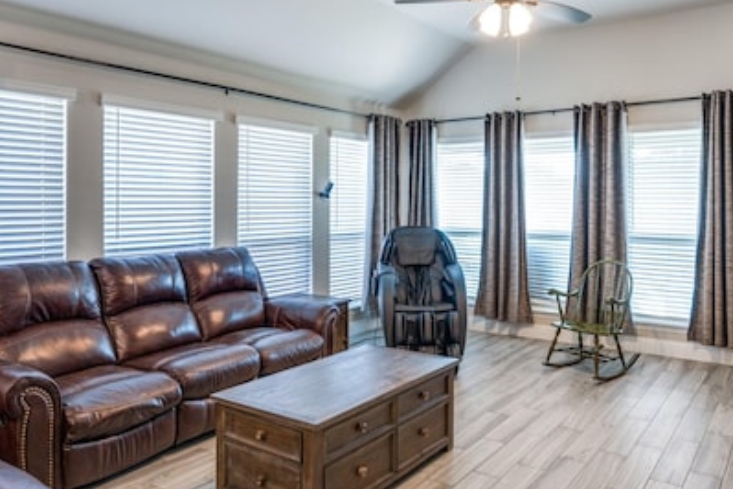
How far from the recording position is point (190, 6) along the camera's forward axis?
4.14 m

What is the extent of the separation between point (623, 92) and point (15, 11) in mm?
4702

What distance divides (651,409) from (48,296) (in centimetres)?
381

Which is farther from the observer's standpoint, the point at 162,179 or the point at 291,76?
the point at 291,76

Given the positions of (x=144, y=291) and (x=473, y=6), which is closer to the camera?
(x=144, y=291)

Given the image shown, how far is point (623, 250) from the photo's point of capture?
5.13 meters

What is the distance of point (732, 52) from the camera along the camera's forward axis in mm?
4561

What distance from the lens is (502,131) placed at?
19.0 feet

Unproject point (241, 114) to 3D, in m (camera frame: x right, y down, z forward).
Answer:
(-1.03, -1.09, 4.97)

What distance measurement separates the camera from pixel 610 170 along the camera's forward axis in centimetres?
510

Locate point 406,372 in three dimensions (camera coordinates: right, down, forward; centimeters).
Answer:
(22, 66, 306)

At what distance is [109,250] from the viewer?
421 cm

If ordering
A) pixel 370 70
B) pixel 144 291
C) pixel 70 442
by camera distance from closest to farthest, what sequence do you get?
pixel 70 442 < pixel 144 291 < pixel 370 70

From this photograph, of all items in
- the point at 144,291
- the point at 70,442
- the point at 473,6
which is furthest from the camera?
the point at 473,6

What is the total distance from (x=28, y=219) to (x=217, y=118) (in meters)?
1.59

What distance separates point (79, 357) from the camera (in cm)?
344

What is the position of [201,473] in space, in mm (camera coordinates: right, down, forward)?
(-828, 1161, 3099)

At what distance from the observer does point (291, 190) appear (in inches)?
215

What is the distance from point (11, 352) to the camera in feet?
10.5

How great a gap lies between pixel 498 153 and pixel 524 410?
2854 mm

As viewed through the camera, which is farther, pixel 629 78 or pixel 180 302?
pixel 629 78

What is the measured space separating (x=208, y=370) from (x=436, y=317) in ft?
6.79

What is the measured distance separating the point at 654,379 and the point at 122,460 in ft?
12.2
